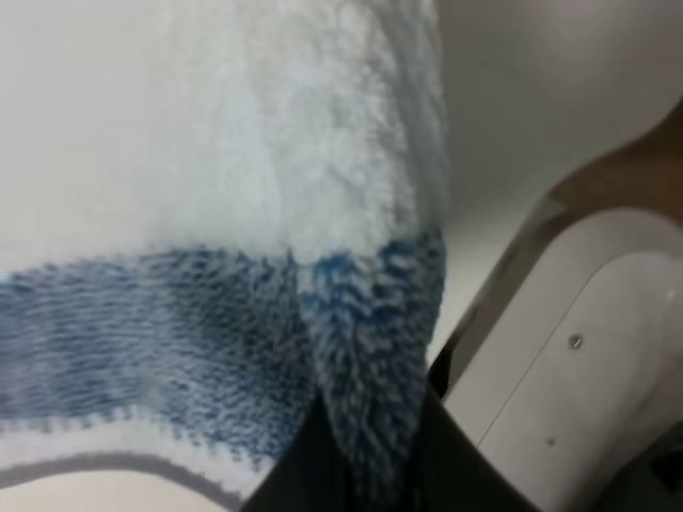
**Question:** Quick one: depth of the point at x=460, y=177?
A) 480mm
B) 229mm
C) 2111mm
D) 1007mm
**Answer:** B

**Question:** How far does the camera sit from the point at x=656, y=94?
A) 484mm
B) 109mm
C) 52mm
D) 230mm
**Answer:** D

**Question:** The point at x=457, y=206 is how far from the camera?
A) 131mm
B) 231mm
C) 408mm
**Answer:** B

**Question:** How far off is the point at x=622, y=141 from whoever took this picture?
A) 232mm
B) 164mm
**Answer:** A

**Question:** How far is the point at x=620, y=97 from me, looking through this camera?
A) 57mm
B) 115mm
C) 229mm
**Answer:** C

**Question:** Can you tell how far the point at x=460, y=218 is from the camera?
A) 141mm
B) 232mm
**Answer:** B

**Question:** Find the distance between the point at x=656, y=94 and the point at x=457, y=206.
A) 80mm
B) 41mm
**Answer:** A

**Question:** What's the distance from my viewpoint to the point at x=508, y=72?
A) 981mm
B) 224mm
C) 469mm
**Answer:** B

